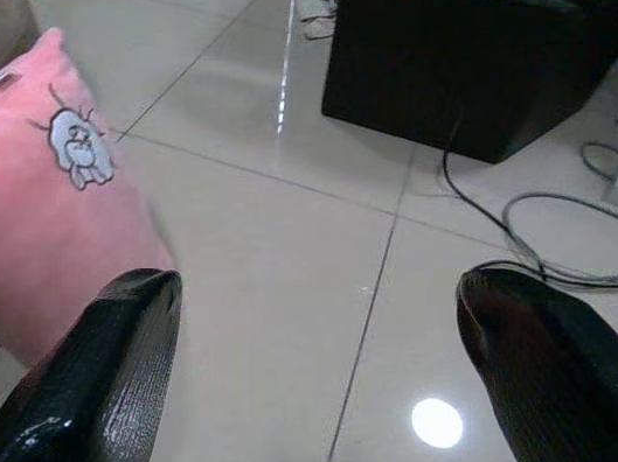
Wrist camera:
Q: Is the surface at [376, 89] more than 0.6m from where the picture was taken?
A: Yes
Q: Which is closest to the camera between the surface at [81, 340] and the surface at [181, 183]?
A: surface at [81, 340]
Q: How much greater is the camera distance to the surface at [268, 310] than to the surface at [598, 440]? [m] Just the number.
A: 0.650
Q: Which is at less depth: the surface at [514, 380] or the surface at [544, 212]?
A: surface at [514, 380]
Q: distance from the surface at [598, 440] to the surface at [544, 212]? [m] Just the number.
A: 0.949
